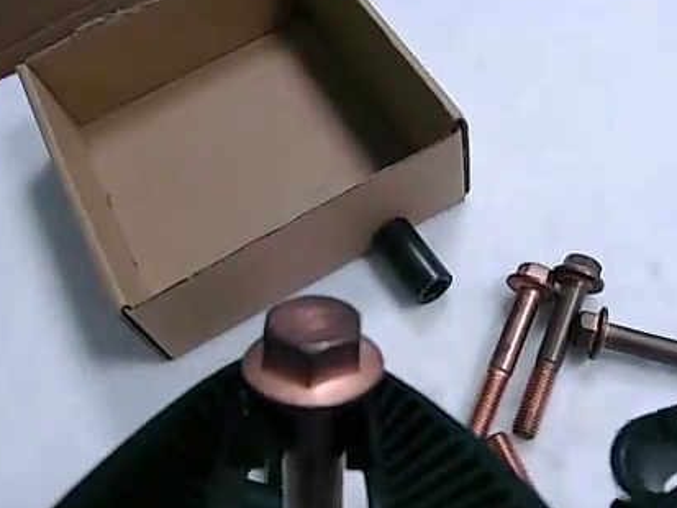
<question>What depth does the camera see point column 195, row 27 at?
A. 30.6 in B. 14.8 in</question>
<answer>B</answer>
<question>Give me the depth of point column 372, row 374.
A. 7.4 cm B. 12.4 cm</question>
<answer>B</answer>
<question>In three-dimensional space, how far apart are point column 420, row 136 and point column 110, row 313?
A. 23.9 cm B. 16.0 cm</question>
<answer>B</answer>
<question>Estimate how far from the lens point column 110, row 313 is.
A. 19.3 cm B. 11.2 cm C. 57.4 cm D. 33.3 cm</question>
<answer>D</answer>
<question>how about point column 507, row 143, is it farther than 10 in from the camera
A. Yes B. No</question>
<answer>A</answer>
